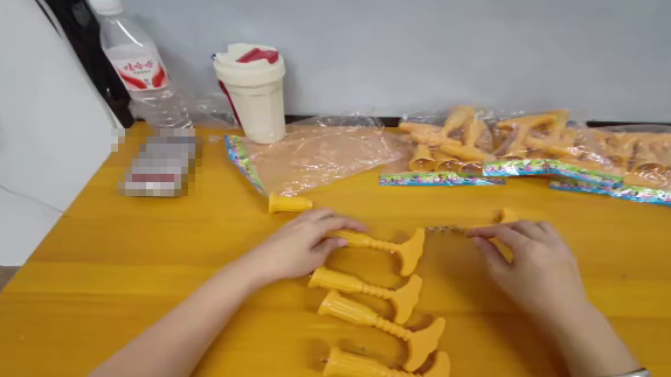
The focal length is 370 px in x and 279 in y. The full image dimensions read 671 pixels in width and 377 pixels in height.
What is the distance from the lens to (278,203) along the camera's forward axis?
0.457 m

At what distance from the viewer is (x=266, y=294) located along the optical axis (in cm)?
36.8

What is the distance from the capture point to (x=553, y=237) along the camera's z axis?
34.0 cm

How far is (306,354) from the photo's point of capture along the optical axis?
1.006 feet

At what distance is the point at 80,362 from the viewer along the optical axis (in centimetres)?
31.5

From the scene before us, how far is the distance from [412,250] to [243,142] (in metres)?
0.338

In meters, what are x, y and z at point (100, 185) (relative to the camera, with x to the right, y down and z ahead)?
(-0.325, -0.002, 0.526)

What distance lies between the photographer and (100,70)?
59.3 cm

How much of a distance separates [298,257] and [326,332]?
0.105 m

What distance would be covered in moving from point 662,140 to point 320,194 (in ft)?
1.657

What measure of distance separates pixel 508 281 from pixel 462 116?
373 mm

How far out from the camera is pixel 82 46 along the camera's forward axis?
0.561m

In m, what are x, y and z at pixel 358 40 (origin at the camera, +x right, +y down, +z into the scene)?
(0.036, -0.305, 0.689)

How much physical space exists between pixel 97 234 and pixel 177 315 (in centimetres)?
24.8

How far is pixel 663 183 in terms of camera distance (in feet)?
1.639

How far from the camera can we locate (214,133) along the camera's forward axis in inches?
25.15

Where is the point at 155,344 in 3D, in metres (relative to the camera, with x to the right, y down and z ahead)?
(-0.141, 0.159, 0.259)

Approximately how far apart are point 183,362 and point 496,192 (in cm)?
47.3
